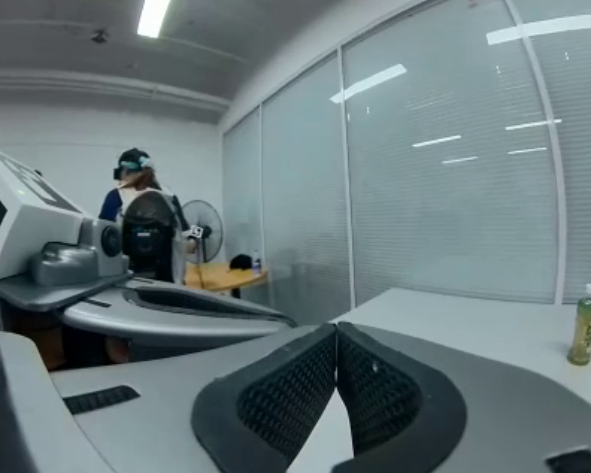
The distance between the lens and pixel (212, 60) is 2.60 m.
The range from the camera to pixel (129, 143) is 2.47 m.
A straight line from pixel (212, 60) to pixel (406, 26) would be 2.82 m long.
